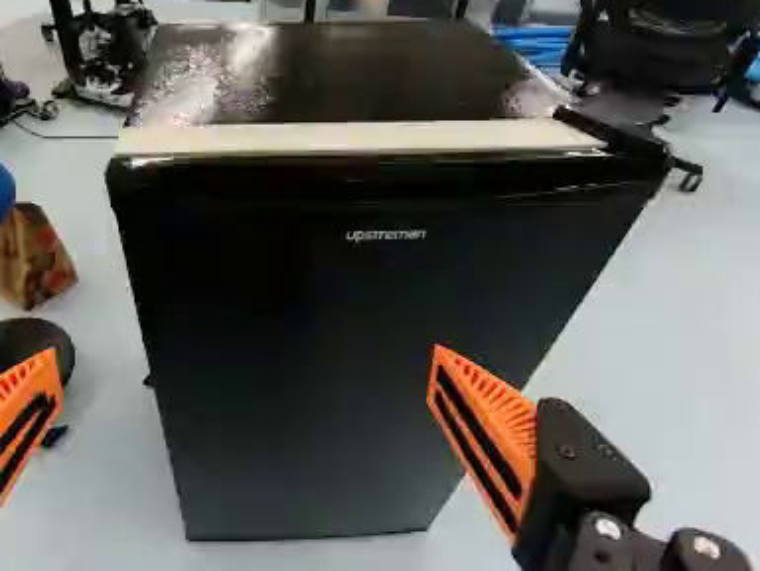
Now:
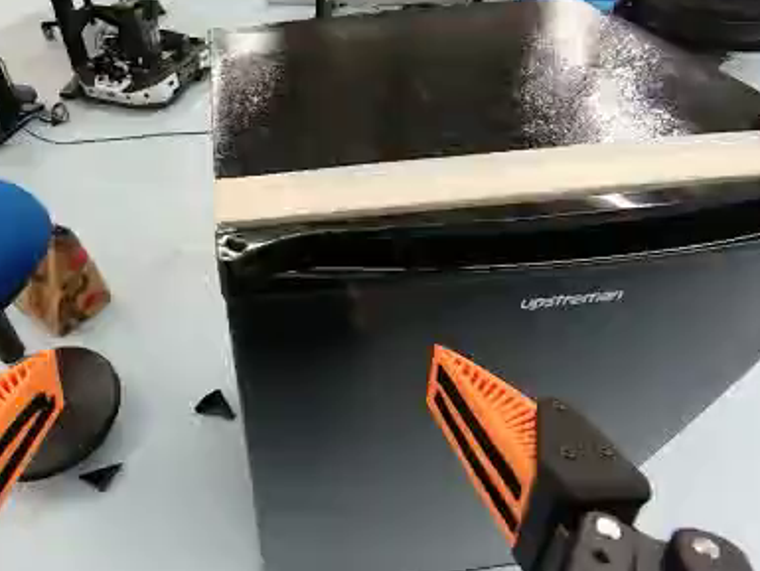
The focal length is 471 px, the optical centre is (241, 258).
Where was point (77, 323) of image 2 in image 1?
[43, 298]
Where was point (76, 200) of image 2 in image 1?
[54, 189]
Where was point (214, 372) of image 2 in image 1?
hidden
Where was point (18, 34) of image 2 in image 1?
[18, 35]
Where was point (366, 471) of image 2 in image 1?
[259, 402]
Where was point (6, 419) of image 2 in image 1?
on the gripper
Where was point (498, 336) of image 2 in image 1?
[341, 267]
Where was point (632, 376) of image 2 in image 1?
[465, 319]
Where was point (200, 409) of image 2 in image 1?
[149, 383]
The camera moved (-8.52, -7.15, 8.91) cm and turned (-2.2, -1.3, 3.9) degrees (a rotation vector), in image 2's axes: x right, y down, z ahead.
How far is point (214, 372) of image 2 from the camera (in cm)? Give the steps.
Same point in image 1: hidden, so can't triangulate
Depth by eye ≈ 114.1 cm
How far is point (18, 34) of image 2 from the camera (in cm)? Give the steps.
Same point in image 1: (18, 35)
Lens distortion: small
With the camera's turn undone = (18, 35) rotated by (2.2, 1.3, -3.9) degrees = (12, 31)
Shift in x = 12 - 18 = -6 px, too small to triangulate
Depth by eye ≈ 315.8 cm
